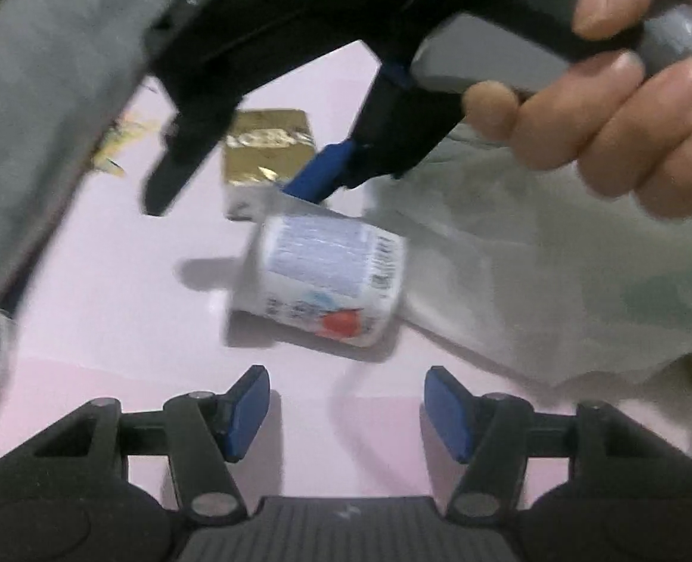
Input: Is pixel (467, 491) less than 5 centimeters from the camera?
Output: No
Input: Range to pixel (58, 29) (cm)?
Output: Roughly 22.6 centimeters
Input: Of pixel (97, 334) and pixel (562, 503), is the latter farther from the camera?
Output: No
Input: Depth comparison between pixel (546, 357) and pixel (443, 405): which is farther?
Output: Pixel (546, 357)
Input: How much distance separates the camera from pixel (478, 9) (cm)?
Output: Roughly 10.2 centimeters
